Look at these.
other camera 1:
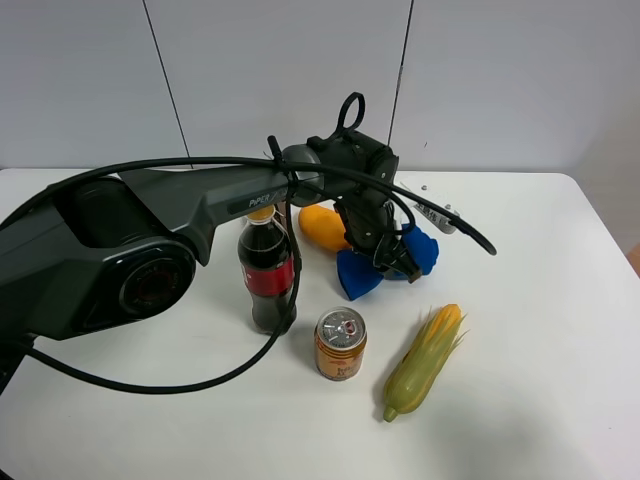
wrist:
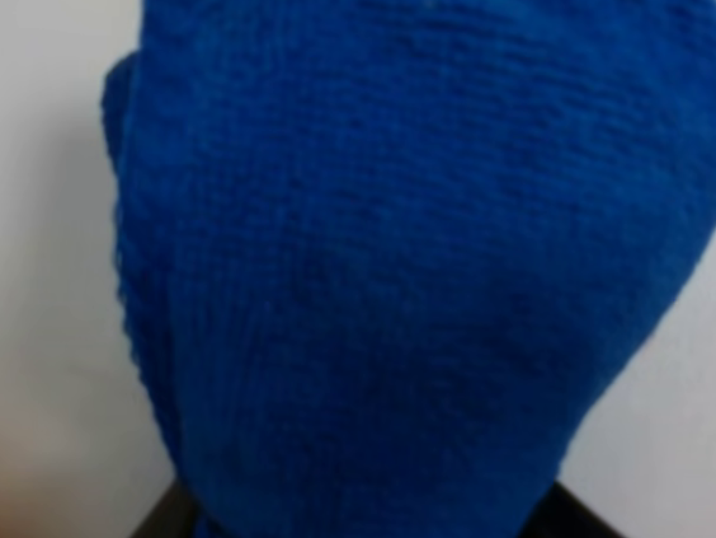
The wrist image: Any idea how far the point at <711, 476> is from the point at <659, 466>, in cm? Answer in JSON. {"value_cm": 0.9}
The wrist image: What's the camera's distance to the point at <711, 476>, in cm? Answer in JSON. {"value_cm": 13.4}
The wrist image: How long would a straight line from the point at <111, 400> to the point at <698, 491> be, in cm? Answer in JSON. {"value_cm": 10.3}
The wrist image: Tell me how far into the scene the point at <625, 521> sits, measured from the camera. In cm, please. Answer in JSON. {"value_cm": 13.4}
